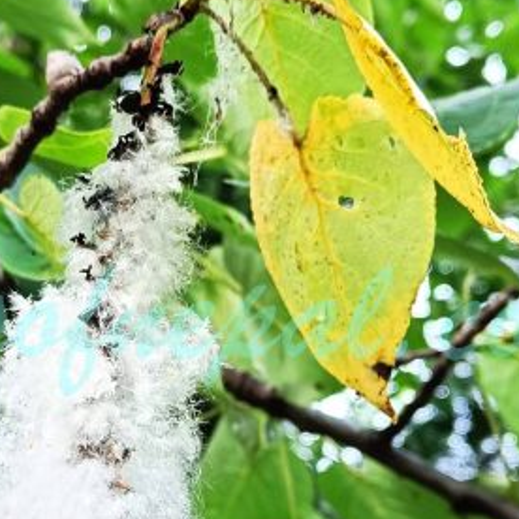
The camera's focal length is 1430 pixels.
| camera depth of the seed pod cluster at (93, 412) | 14.1 in. |
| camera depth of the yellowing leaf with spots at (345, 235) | 13.6 in. |
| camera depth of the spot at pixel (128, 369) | 14.4 in. |
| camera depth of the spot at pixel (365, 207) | 13.7 in. |
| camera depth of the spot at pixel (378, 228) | 13.6 in. |
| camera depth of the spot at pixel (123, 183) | 15.0 in. |
